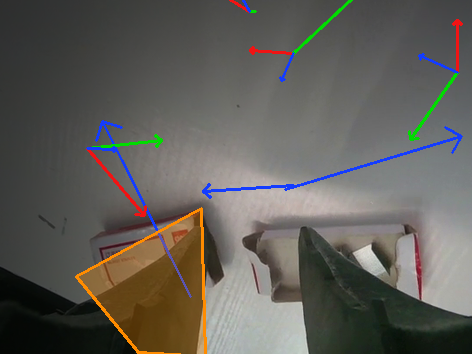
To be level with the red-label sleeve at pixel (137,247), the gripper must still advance 0.02 meters.
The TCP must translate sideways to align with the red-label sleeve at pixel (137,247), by 0.06 meters left.
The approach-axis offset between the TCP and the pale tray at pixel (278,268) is 0.01 meters.
